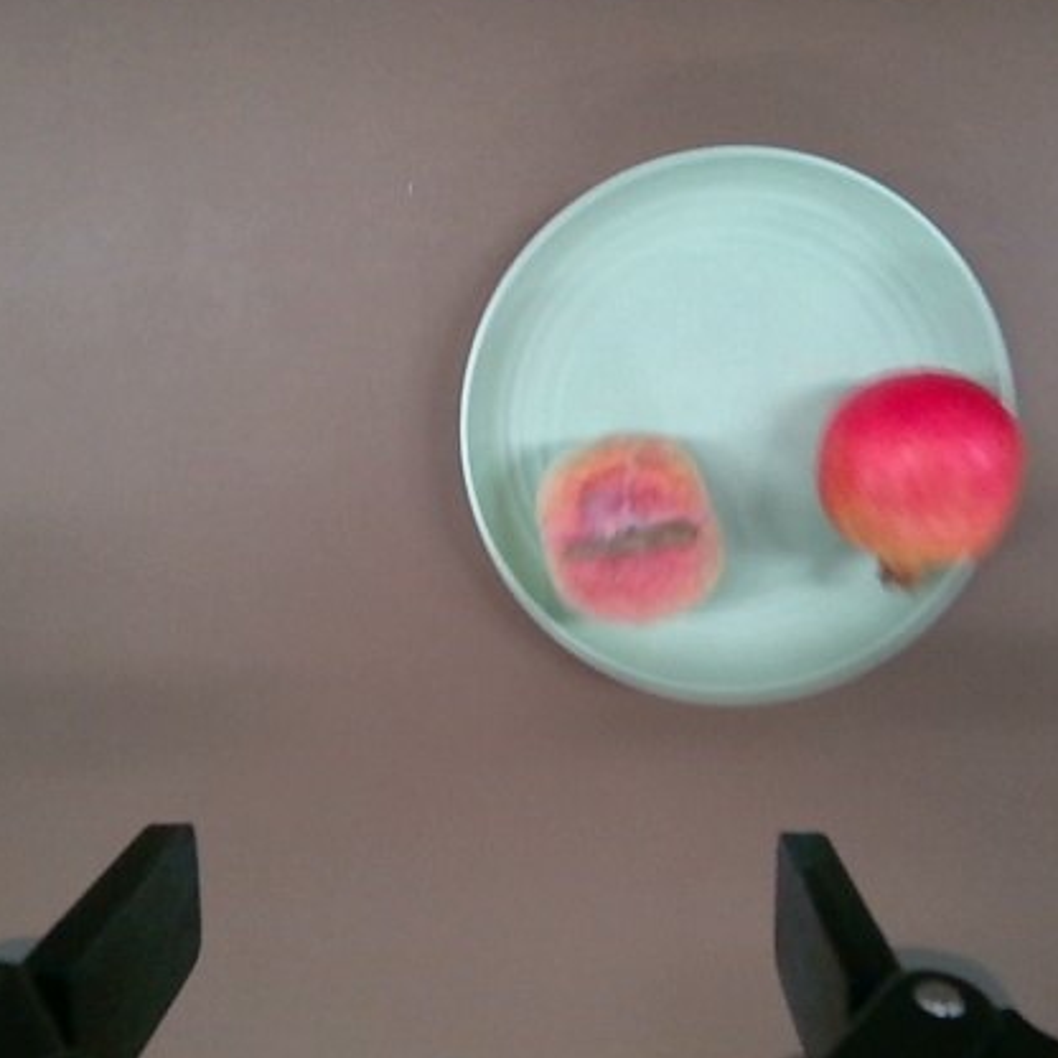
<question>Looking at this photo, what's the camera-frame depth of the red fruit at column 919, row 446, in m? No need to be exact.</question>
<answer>It's about 0.36 m away.</answer>
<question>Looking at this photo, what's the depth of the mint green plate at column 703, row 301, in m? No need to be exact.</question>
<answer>It's about 0.42 m away.</answer>
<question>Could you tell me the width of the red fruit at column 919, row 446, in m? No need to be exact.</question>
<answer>The red fruit at column 919, row 446: about 0.08 m.</answer>
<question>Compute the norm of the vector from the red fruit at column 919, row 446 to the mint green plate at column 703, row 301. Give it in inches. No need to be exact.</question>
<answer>Somewhere around 4 in.</answer>
